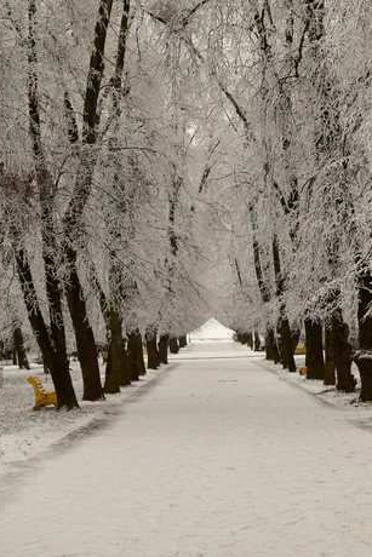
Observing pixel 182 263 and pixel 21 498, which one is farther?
pixel 182 263

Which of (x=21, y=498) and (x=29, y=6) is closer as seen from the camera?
(x=21, y=498)

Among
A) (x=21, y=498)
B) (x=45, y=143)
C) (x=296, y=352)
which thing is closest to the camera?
(x=21, y=498)

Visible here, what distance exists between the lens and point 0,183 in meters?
14.6

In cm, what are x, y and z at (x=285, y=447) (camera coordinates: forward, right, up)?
(1143, 144, -245)

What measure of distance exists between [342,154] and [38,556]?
1082cm

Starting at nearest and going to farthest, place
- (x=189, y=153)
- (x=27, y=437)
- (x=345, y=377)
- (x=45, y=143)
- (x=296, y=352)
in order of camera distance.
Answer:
(x=27, y=437) → (x=45, y=143) → (x=345, y=377) → (x=189, y=153) → (x=296, y=352)

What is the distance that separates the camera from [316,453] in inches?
424

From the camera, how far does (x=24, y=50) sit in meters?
15.4

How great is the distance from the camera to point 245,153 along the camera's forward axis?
23.8m

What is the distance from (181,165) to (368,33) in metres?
17.0

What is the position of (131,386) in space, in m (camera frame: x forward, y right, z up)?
(26.55, -1.82, -3.63)

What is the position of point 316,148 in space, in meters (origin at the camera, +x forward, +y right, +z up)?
(16.39, 2.71, 2.70)

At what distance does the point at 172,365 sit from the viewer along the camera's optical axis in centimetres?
4690

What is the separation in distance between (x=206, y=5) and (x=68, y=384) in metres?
12.4

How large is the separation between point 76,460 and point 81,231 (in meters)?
6.66

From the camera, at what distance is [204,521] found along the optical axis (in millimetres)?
6913

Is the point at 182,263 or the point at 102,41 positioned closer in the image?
the point at 102,41

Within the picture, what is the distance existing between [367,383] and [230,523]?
11.7 metres

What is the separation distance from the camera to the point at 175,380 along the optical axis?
30099 mm

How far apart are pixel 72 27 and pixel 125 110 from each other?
248 centimetres

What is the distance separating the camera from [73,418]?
1634 cm

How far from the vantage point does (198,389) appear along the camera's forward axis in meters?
24.9
